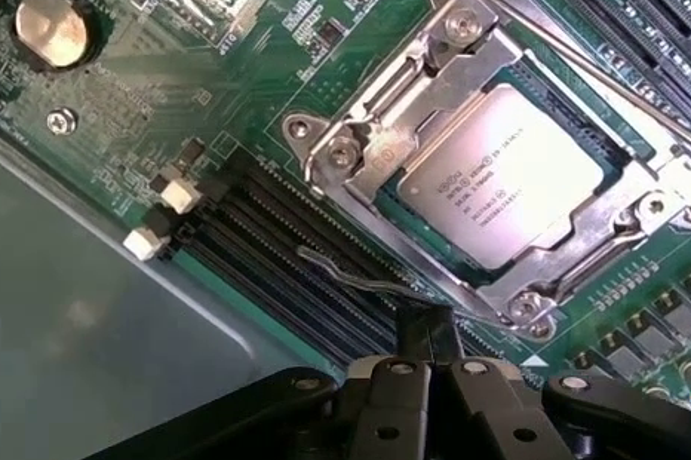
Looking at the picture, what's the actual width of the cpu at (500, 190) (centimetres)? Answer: 4.3 centimetres, roughly.
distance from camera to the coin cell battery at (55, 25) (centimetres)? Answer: About 15.3 centimetres from the camera.
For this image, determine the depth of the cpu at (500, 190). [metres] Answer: 0.155 metres from the camera.
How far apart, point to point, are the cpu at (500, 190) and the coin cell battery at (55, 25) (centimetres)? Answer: Somewhere around 12.5 centimetres.
